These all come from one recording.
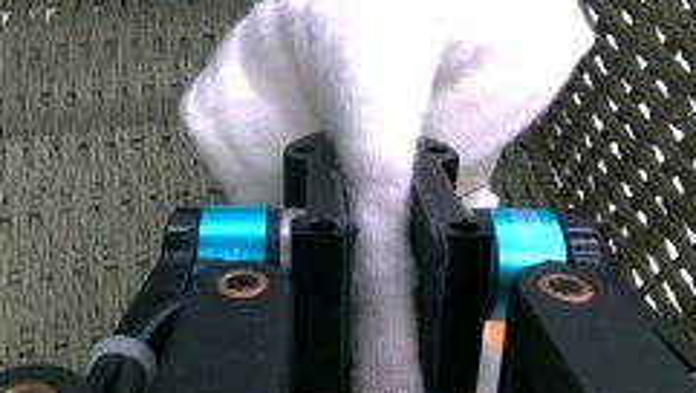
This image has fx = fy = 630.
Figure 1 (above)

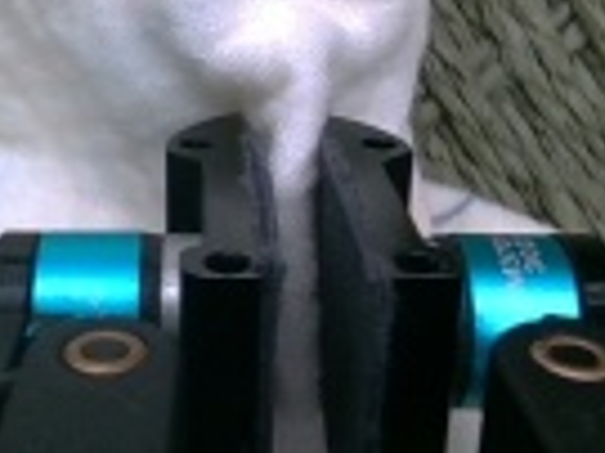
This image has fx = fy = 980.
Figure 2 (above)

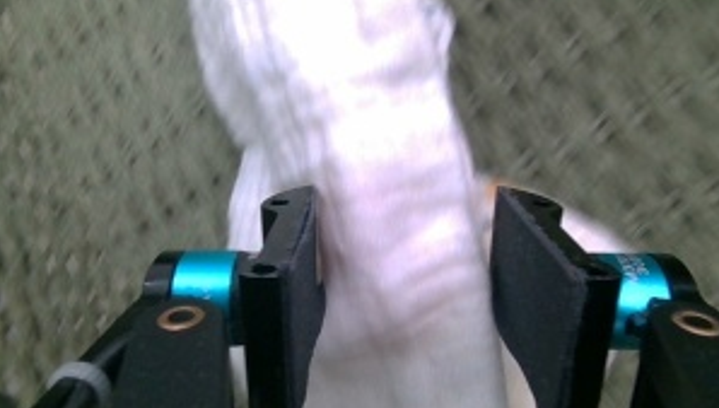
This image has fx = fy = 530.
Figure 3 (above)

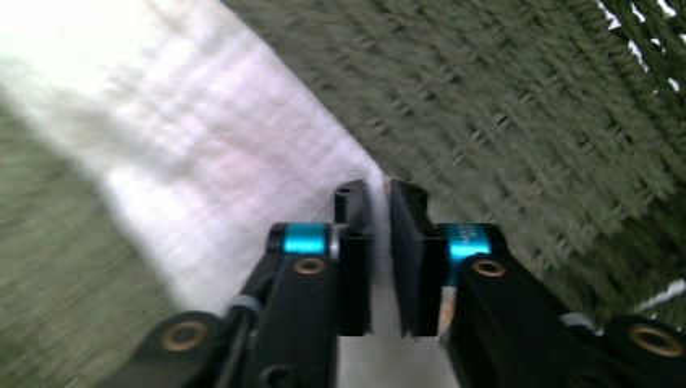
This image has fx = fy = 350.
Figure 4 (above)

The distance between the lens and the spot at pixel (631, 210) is 0.125 metres.
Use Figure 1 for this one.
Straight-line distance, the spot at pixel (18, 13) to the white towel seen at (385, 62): 0.221 metres.
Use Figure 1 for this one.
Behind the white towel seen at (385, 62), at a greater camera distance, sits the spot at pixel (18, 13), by 0.152 metres.
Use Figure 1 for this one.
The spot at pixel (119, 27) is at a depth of 0.261 metres.
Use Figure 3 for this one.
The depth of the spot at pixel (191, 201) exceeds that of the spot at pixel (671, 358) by 0.106 metres.
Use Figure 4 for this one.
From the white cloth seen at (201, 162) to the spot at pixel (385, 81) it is 0.068 metres.
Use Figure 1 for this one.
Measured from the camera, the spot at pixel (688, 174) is 0.177 metres away.
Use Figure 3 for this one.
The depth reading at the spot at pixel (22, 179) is 0.170 metres.
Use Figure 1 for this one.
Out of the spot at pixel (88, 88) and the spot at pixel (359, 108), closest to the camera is the spot at pixel (359, 108).
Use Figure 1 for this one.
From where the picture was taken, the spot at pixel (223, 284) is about 0.071 metres away.
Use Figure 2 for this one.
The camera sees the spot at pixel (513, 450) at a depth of 0.072 metres.
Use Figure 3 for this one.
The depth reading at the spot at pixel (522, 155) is 0.143 metres.
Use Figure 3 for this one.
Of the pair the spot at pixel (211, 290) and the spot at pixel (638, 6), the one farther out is the spot at pixel (638, 6).
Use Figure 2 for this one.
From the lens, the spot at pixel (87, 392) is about 0.066 metres away.
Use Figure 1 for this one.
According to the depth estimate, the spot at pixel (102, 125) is 0.234 metres from the camera.
